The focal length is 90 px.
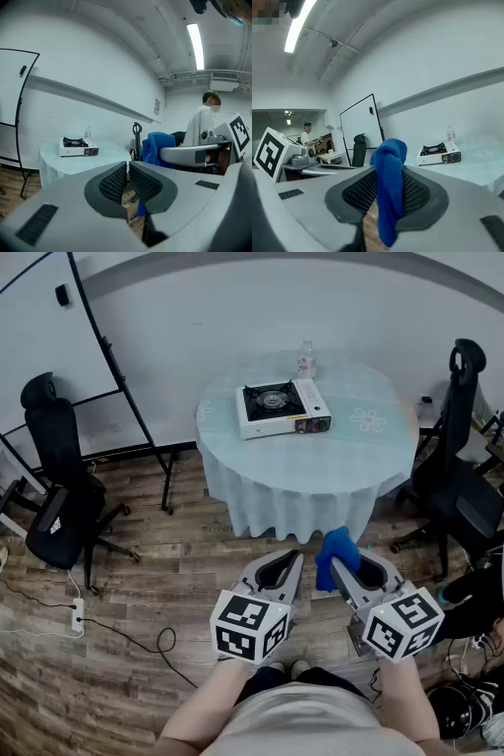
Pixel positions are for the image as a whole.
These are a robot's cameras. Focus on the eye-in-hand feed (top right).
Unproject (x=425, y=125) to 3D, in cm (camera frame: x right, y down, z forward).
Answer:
(71.5, 0.3, 121.0)

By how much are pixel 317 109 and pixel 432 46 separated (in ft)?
10.173

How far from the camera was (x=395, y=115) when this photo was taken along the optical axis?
1.525 m

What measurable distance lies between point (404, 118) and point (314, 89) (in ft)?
9.376

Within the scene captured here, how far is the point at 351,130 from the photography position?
1.849 metres

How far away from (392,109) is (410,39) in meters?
1.289

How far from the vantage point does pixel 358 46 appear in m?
1.676

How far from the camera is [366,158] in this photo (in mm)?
2082

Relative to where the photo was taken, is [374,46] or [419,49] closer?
[419,49]

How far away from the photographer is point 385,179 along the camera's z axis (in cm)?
8.8

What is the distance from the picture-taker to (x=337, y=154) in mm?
2123

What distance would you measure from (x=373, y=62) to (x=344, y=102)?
49.31 inches

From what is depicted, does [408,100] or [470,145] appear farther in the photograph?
[408,100]

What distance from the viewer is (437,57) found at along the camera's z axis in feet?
2.800

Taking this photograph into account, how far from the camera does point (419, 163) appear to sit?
618mm

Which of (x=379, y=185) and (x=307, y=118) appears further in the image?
(x=307, y=118)

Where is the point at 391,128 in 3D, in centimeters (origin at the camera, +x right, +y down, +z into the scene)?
(24.9, 5.0, 159.4)
